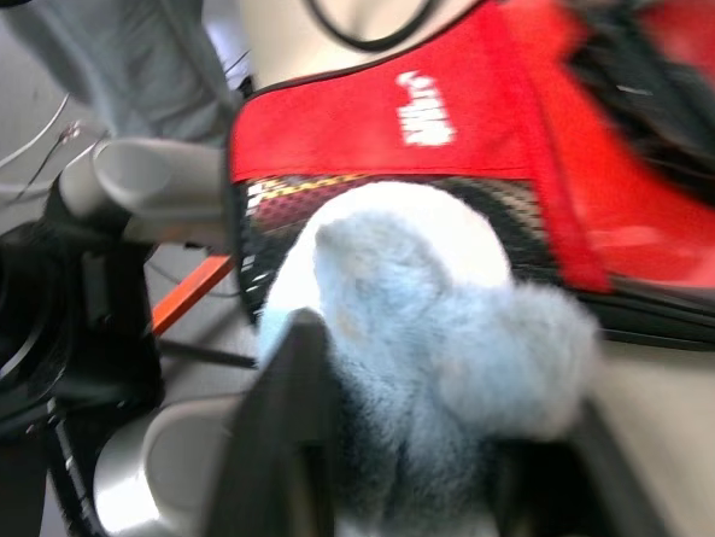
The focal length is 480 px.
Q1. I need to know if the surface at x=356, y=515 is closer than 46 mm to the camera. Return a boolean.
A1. False

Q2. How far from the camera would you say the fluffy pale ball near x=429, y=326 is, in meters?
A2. Its depth is about 0.072 m.

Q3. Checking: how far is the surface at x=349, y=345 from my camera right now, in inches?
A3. I'd say 3.1 in.

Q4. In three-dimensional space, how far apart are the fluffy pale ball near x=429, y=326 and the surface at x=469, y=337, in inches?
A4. I'd say 0.3 in.

